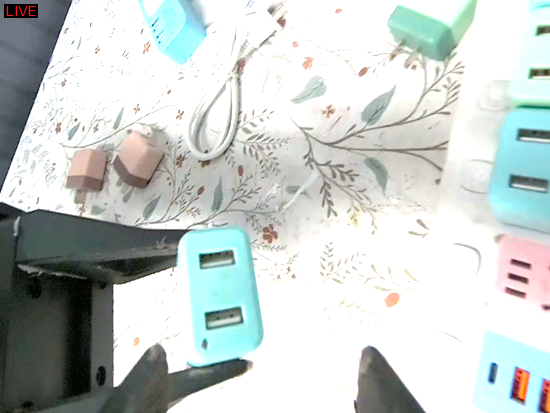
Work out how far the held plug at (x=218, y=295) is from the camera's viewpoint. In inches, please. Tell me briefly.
The z-distance from the camera to the held plug at (x=218, y=295) is 4.8 in.
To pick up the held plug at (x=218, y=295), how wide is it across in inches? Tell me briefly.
From the image, the width of the held plug at (x=218, y=295) is estimated at 1.0 in.
